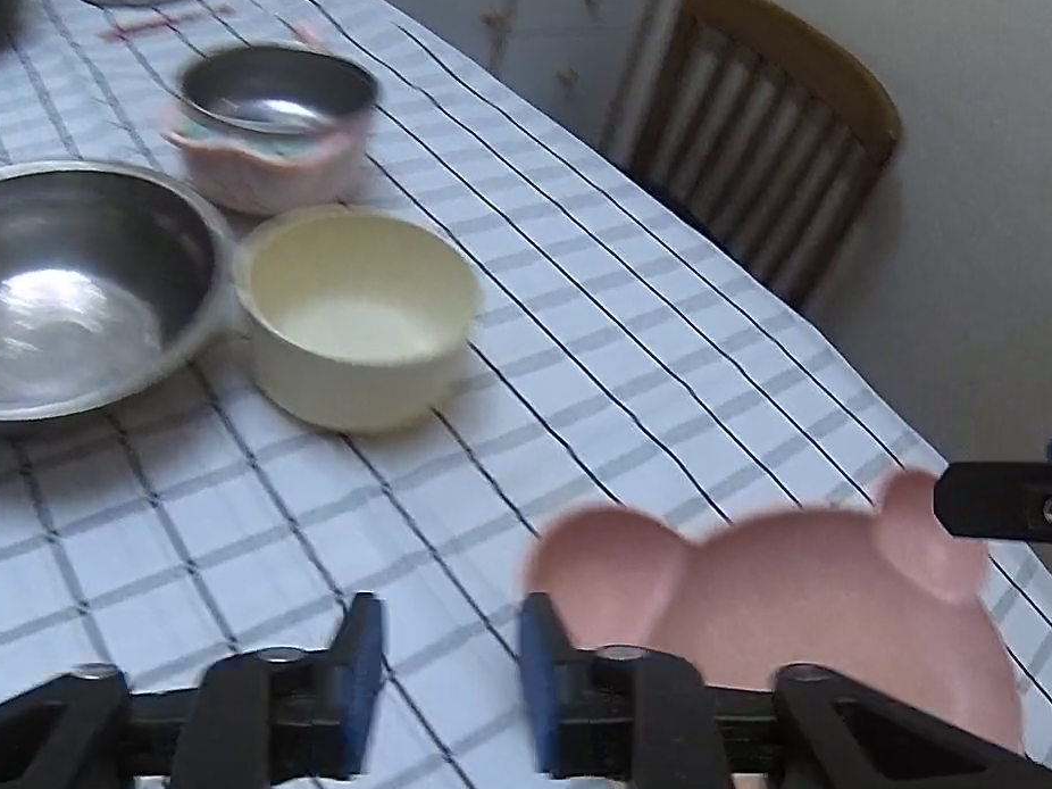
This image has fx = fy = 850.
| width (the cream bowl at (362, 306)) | 4.1 in. |
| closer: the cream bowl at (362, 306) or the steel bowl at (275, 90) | The cream bowl. |
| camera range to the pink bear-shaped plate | 13.1 in. |
